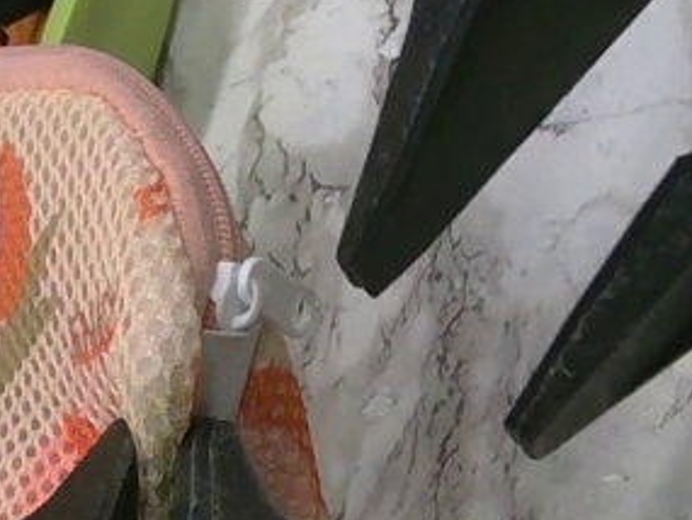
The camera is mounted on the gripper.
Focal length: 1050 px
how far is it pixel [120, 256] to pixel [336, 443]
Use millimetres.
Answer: 191 millimetres.
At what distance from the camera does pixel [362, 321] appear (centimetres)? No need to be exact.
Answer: 33 centimetres.
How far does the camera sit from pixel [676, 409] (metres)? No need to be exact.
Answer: 0.29 metres.
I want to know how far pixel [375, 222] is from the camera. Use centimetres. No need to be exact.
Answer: 15 centimetres.
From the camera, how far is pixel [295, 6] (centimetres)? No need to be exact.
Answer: 39 centimetres.
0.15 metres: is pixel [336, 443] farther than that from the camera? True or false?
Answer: True.
